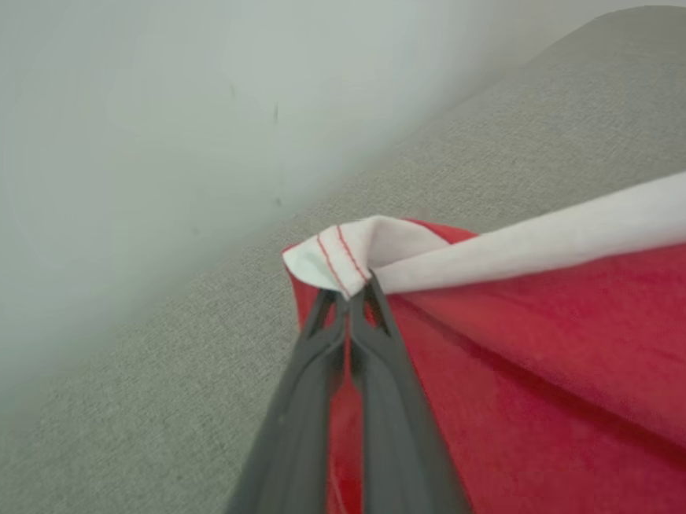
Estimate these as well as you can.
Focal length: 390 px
Depth reading at point 164,51?
around 10.3 in
Hey, which is nearer the camera, the pale wall at 35,164 or point 130,280? (Use "unknown" if it's out of view.)
the pale wall at 35,164
